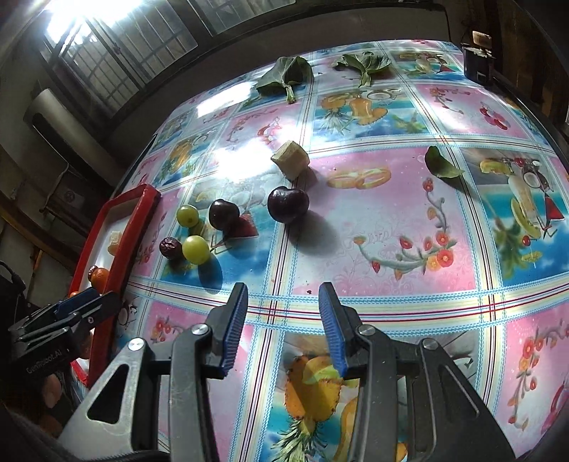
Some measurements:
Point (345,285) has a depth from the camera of 12.9 cm.
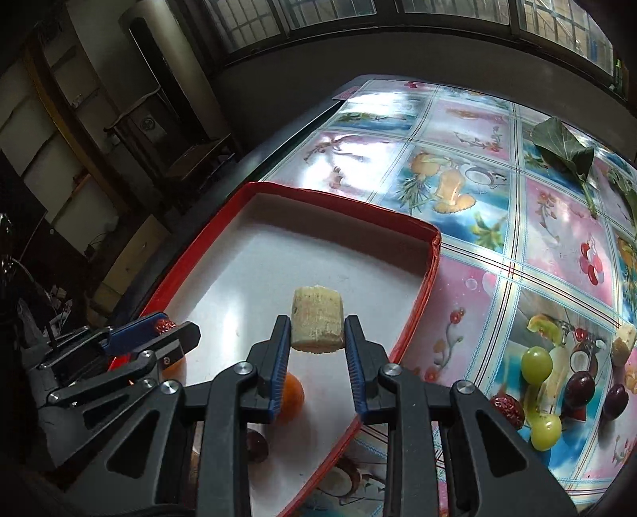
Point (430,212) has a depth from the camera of 20.2 cm.
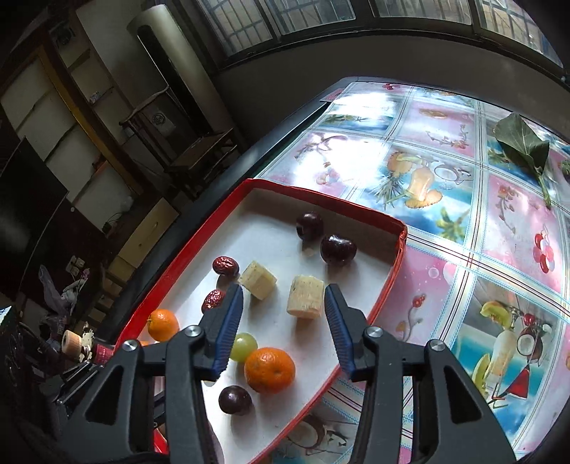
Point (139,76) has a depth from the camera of 108.1 cm.
